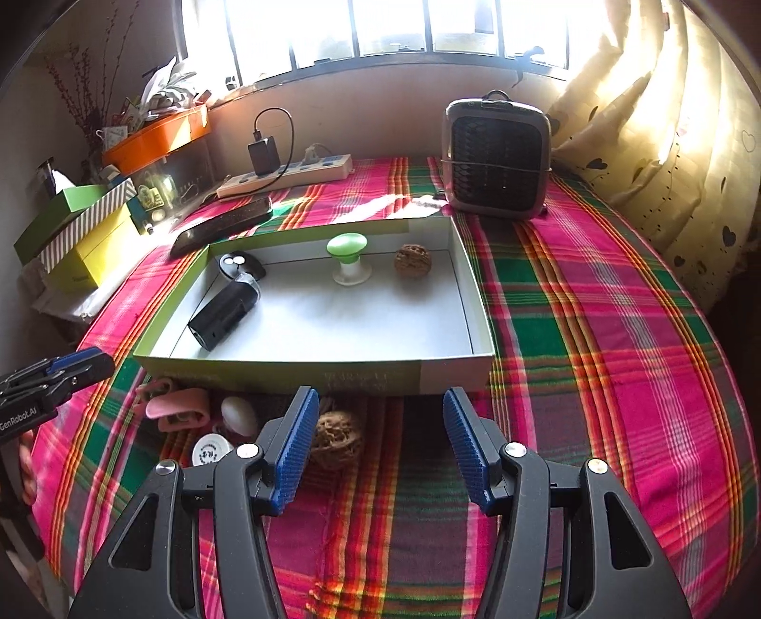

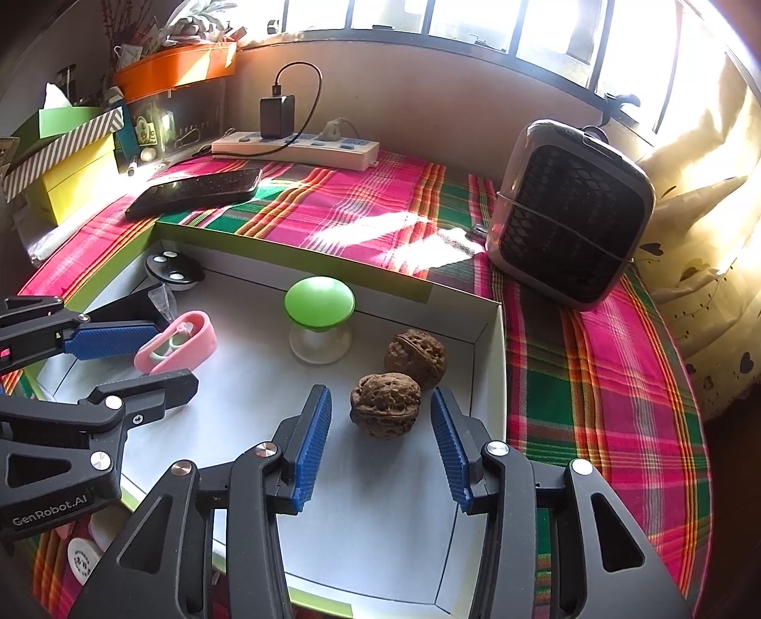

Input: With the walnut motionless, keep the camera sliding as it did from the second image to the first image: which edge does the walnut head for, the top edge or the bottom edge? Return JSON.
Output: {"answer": "the top edge"}
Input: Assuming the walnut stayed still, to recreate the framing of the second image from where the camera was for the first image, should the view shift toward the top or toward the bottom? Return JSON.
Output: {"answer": "toward the top"}
